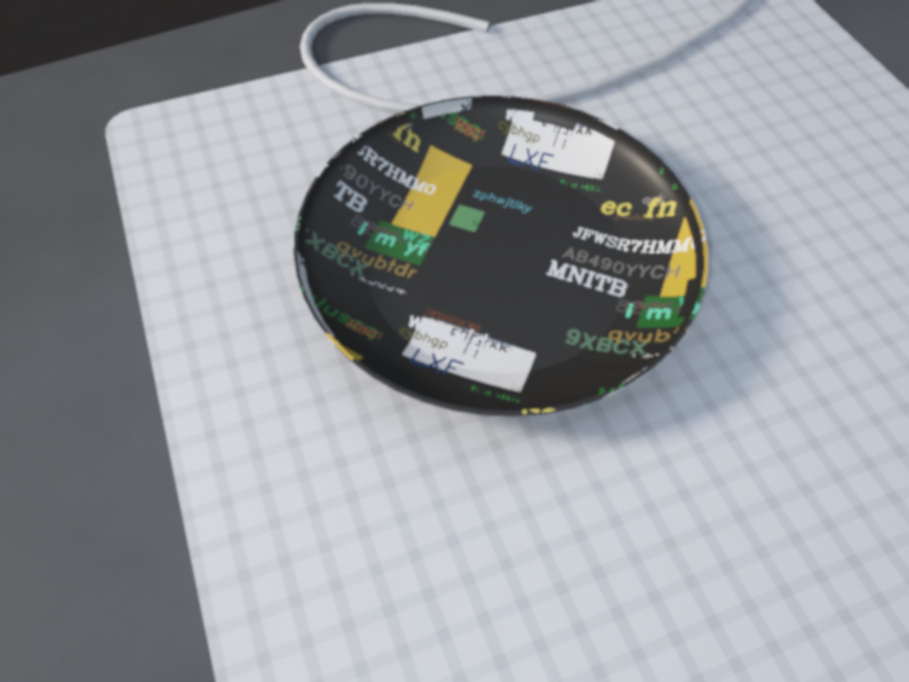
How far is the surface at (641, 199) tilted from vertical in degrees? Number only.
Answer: 62
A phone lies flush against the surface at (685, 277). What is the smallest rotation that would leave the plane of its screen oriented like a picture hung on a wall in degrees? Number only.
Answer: 51
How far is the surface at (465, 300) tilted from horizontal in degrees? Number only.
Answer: 0
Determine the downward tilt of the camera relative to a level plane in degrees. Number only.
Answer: 57
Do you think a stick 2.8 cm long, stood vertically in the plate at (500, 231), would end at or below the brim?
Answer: No.
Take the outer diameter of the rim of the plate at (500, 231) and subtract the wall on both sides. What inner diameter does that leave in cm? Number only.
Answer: 15.5
